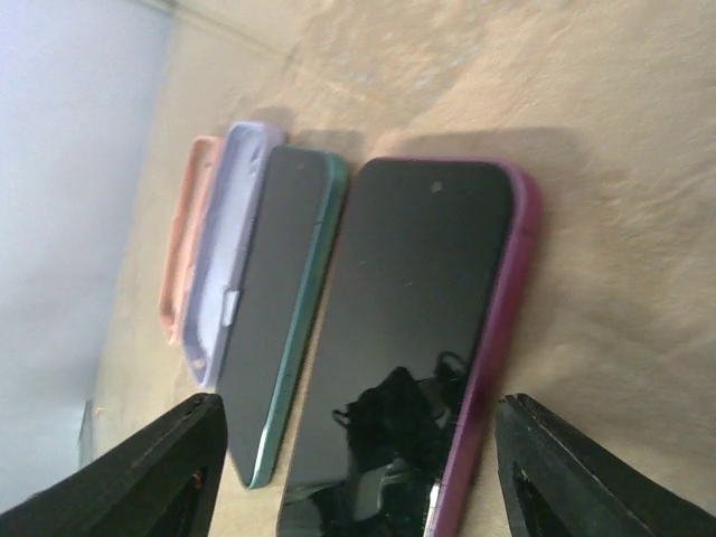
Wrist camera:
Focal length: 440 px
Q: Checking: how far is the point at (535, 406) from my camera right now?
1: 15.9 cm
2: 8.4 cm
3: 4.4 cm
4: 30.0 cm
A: 2
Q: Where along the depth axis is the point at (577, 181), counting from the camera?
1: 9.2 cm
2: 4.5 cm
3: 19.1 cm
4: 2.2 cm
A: 1
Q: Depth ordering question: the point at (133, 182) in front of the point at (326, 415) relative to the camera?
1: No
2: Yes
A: 1
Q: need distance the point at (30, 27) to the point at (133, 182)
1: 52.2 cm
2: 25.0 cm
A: 2
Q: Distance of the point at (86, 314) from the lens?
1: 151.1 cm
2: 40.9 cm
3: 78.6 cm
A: 3
